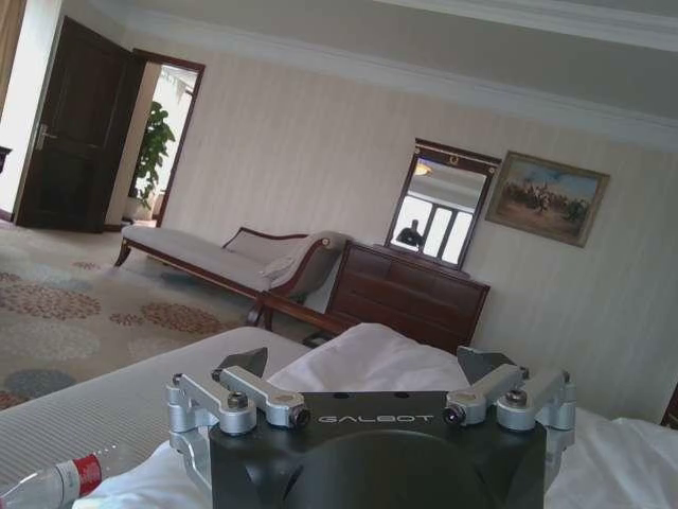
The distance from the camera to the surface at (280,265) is 333 cm.
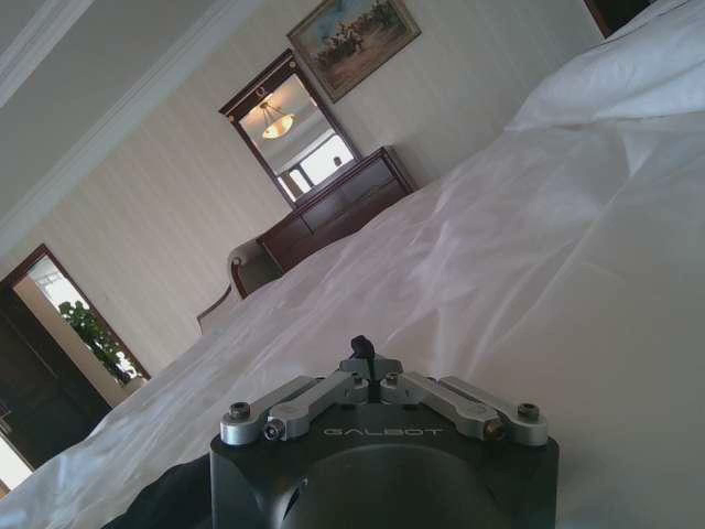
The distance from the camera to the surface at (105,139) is 362 cm.
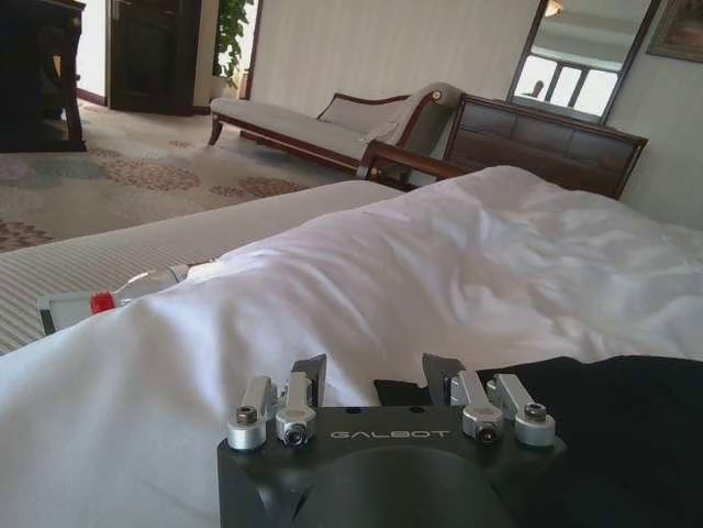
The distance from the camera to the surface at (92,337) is 20 cm.
